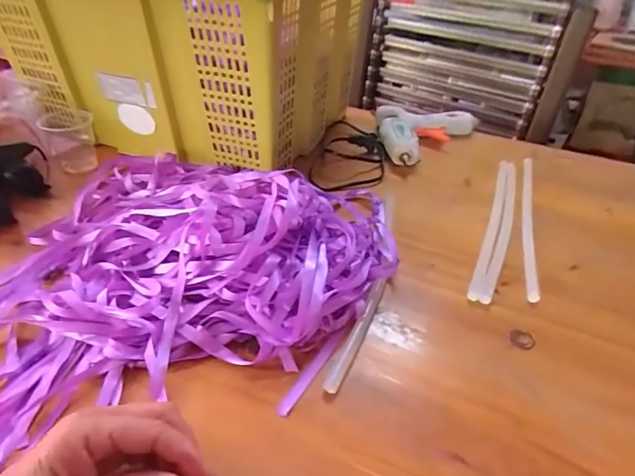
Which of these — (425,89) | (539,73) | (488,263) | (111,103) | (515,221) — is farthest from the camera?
(425,89)

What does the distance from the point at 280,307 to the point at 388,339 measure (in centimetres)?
10.3

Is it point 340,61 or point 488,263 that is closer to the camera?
point 488,263

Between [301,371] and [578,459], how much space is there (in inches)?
8.54

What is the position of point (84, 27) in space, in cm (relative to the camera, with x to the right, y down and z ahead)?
(-34.6, -31.4, 64.4)

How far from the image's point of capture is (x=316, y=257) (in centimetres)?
40.8

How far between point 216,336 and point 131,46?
418mm

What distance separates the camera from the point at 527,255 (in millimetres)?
478

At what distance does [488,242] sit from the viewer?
502 millimetres

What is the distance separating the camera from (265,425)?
1.088ft

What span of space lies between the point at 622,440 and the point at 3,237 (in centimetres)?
65.0

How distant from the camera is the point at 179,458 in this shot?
0.26 m

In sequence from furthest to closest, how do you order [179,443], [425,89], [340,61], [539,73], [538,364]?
[425,89] > [539,73] > [340,61] > [538,364] > [179,443]

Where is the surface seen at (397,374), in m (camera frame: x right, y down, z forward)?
(0.068, 0.115, 0.366)

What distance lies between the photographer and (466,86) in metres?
1.32

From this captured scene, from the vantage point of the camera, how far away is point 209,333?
1.249 ft

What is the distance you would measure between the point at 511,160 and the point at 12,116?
2.487 ft

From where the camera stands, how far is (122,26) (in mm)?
569

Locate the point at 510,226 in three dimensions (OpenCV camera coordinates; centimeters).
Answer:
(23.8, -1.4, 53.5)

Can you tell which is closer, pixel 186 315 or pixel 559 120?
pixel 186 315

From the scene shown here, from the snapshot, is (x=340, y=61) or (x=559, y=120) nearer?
(x=340, y=61)

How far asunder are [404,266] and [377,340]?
0.12m

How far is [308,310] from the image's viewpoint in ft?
1.22
